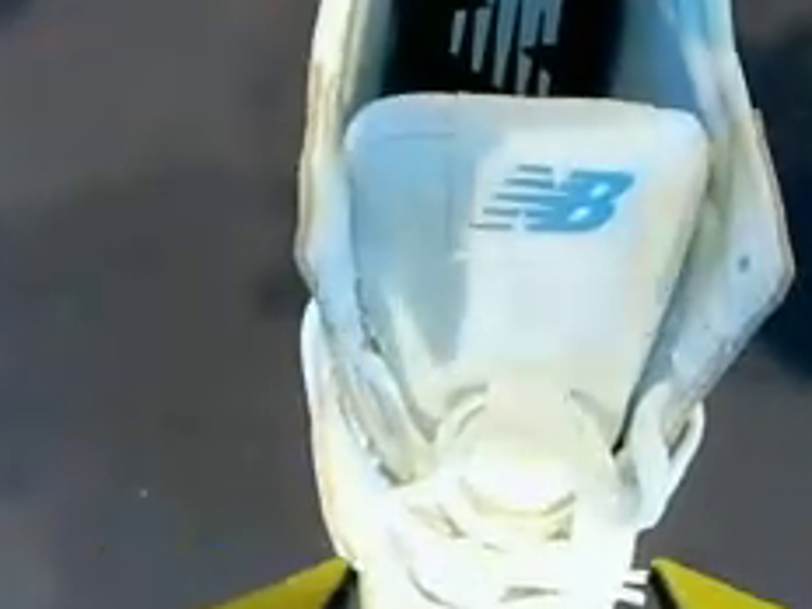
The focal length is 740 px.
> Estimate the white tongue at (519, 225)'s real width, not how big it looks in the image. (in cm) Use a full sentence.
Edge to edge, the white tongue at (519, 225) spans 6.1 centimeters.
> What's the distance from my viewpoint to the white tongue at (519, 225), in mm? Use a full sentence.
The distance between the lens and the white tongue at (519, 225) is 129 millimeters.
